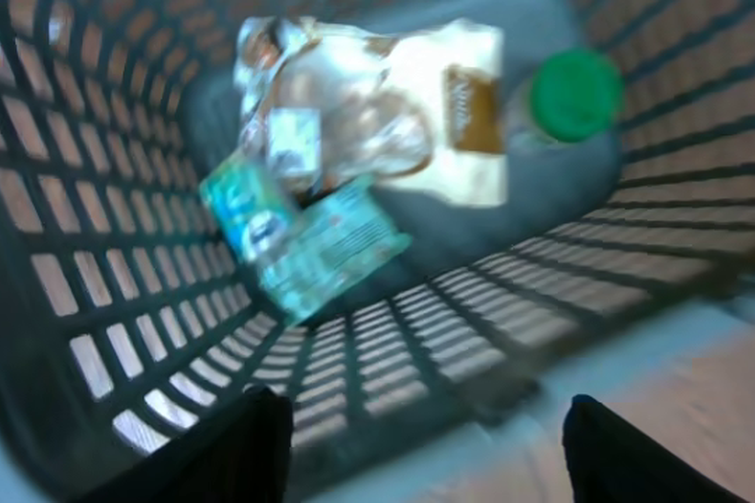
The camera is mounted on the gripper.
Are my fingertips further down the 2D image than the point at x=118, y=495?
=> no
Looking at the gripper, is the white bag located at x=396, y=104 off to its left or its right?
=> left
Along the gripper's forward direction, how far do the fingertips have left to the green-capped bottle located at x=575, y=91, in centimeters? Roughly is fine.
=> about 28 cm
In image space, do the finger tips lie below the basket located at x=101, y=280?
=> yes
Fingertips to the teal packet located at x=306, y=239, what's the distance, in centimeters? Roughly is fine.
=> about 29 cm
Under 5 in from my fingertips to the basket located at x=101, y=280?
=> no
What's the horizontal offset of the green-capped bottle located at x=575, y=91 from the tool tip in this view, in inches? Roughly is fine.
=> right: 4 in
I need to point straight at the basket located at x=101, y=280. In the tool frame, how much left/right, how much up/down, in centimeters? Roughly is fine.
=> left: 14 cm, then down: 3 cm
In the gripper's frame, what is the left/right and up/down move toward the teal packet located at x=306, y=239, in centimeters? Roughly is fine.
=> left: 10 cm, then down: 8 cm
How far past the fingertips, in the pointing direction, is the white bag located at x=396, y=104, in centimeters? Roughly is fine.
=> about 31 cm
